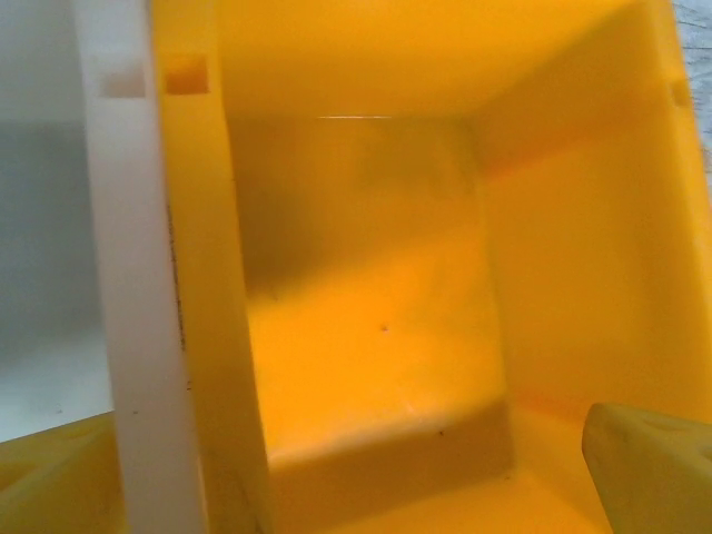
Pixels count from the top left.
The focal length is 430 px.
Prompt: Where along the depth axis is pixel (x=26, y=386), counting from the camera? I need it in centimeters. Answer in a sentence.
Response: The camera is separated from pixel (x=26, y=386) by 12.2cm.

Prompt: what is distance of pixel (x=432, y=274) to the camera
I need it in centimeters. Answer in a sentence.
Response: In camera coordinates, pixel (x=432, y=274) has a depth of 16.4cm.

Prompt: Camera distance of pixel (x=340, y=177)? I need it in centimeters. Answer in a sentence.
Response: From the lens, pixel (x=340, y=177) is about 15.5cm away.

